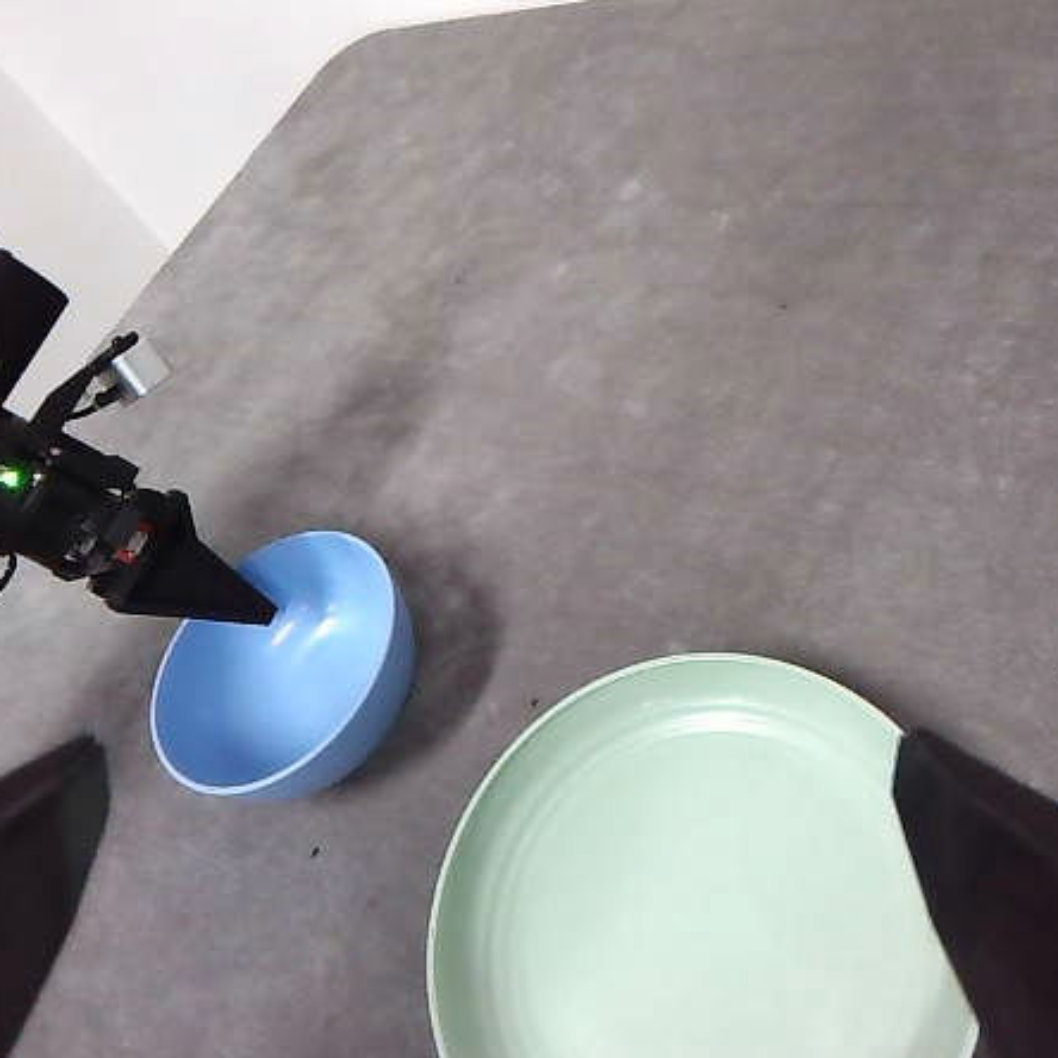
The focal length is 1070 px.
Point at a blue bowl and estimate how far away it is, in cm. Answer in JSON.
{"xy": [268, 713], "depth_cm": 53.5}
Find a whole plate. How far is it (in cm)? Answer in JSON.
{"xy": [680, 894], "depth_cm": 40.0}
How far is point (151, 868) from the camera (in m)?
0.528
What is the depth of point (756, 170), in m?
0.629
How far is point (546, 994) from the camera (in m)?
0.399
